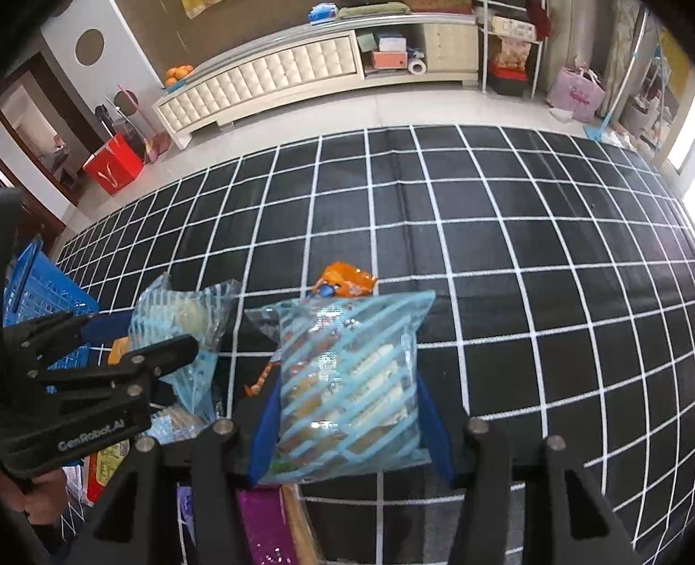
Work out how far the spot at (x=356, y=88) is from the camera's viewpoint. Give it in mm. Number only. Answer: 1145
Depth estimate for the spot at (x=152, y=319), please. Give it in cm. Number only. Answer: 14.6
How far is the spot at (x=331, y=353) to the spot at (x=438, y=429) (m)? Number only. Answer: 0.044
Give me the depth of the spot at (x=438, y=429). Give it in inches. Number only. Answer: 2.7
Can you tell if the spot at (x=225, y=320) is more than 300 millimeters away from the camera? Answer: no
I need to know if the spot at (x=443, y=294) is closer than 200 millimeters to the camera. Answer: yes
